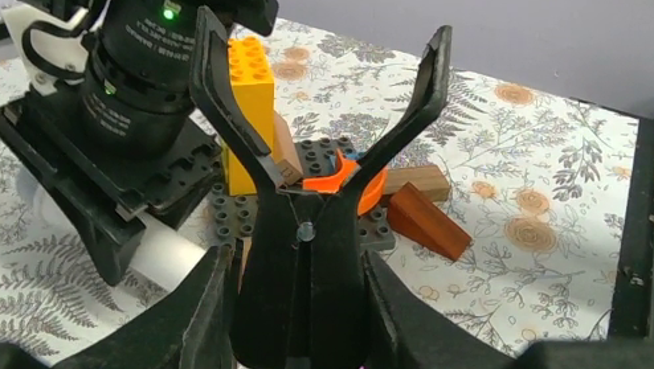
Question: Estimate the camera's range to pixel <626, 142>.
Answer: Around 55 cm.

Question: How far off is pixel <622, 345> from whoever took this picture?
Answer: Around 3 cm.

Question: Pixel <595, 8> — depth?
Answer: Around 62 cm.

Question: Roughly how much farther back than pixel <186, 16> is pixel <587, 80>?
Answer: Around 42 cm.

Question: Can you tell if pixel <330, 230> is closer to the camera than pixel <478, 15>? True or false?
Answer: True.

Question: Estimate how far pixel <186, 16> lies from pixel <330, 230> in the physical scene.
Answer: Around 16 cm.

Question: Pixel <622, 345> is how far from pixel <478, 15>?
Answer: Around 69 cm.

